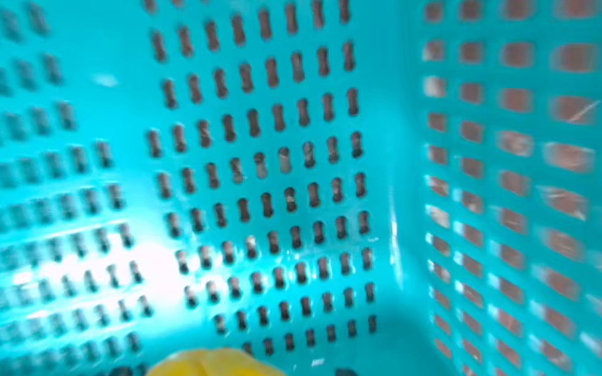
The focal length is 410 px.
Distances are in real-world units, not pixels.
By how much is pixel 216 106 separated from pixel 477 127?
3.33 inches

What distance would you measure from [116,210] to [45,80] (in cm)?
5.1

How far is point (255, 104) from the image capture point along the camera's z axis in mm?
147

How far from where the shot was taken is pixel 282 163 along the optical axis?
160mm

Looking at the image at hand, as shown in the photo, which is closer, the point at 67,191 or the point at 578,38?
the point at 578,38

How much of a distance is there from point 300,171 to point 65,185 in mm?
88

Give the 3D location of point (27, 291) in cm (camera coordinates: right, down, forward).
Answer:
(-11.0, 3.9, 15.3)

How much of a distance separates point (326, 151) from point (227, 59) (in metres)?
0.05

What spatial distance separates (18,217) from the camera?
0.465 feet

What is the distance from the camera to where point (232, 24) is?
13.8cm

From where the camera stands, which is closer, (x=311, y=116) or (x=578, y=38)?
(x=578, y=38)

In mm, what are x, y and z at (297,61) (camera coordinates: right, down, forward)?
(-2, -43, 148)

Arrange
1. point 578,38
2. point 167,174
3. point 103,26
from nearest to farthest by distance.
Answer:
point 578,38
point 103,26
point 167,174

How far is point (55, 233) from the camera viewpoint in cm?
14.7

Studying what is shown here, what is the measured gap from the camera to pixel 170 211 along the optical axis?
15.4 cm

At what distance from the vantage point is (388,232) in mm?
178

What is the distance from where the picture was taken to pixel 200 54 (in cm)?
13.7

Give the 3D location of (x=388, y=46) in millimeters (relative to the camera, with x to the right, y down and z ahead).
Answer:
(29, -47, 150)

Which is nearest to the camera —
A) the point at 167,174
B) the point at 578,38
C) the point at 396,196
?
the point at 578,38

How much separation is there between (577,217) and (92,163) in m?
0.15

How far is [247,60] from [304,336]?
0.369 feet

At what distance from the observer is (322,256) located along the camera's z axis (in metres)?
0.17

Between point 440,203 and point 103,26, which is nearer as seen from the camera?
point 103,26
